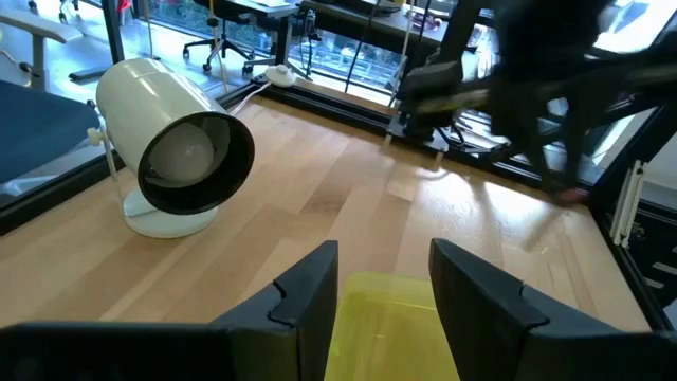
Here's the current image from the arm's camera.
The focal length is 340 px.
At what distance from the camera does the point at [416, 162] appear in mm? A rough figure will do. Use a full sentence. The point at [416, 162] sits 650 mm from the camera.
I need the actual distance from the point at [570, 34] to the point at [512, 176], not the on-screen one. Answer in mm. A rough figure will do. Use a full sentence. The Euclidean distance from the point at [570, 34] to the point at [512, 176] measures 510 mm.
How far into the scene is the point at [311, 256], counting from the camera in mm? A rough figure will do. Use a full sentence. The range from the camera to the point at [311, 256] is 91 mm.
Find the distance between the point at [315, 58] and the camera. Answer in mm. A rough figure will do. Use a full sentence. Relative to the camera, the point at [315, 58] sits at a depth of 2651 mm.
